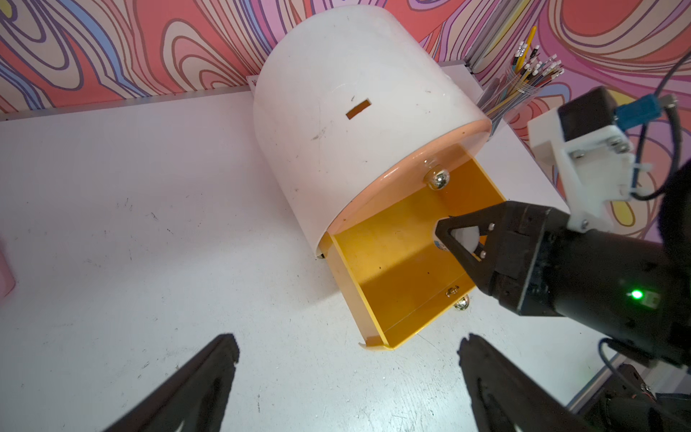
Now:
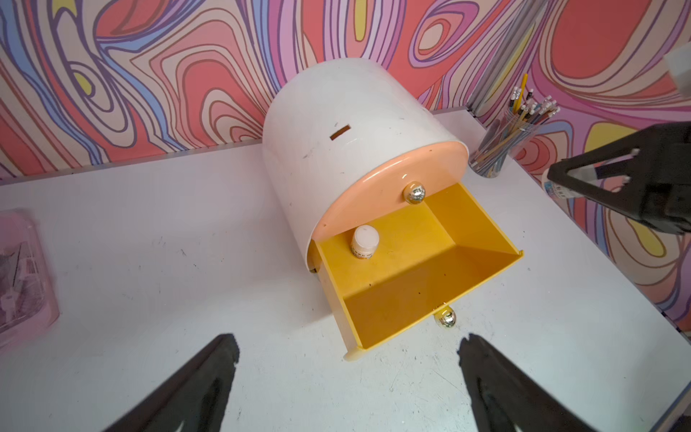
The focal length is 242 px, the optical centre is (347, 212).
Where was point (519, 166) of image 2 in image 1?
[511, 131]
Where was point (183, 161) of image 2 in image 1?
[147, 110]
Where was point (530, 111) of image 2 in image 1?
[533, 72]
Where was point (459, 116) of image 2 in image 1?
[457, 71]
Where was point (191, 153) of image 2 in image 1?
[155, 100]
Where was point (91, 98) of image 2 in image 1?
[13, 23]
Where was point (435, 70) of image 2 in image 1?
[436, 15]
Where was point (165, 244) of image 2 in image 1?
[133, 207]
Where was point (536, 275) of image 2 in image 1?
hidden
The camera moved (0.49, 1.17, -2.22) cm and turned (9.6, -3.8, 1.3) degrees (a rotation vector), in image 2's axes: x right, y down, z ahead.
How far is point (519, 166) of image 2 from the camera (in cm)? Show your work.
Same point in image 1: (511, 131)
Lens distortion: small
Corrected for the turn = (511, 131) rotated by (-9.6, 3.8, -1.3) degrees = (526, 168)
Shift in x = 526 − 519 = 7 px, too small to triangulate
Depth by eye ≈ 64.6 cm
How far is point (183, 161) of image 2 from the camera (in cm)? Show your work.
Same point in image 1: (147, 110)
Lens distortion: small
Corrected for the turn = (147, 110) rotated by (-9.6, 3.8, -1.3) degrees = (180, 163)
Shift in x = 180 − 183 = -3 px, too small to triangulate
Depth by eye ≈ 48.6 cm
